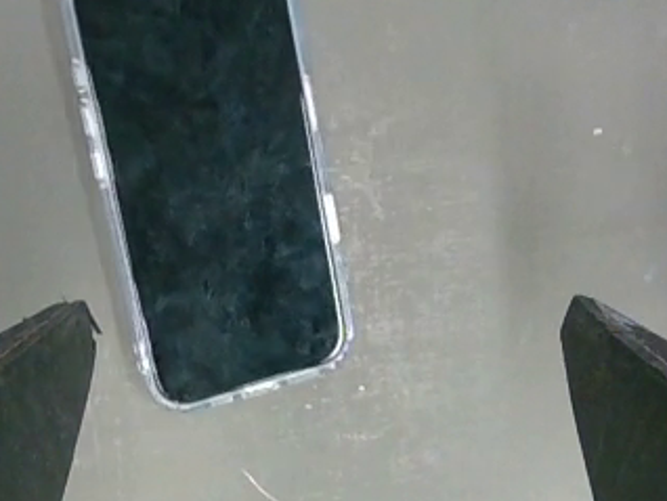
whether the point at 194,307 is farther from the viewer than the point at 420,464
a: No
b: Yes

a: No

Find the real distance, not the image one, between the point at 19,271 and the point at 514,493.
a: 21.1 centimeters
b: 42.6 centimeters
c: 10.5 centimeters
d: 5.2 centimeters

a: 21.1 centimeters

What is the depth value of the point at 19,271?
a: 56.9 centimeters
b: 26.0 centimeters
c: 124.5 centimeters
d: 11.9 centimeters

b: 26.0 centimeters

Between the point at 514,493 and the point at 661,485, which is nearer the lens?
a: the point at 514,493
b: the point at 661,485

b: the point at 661,485

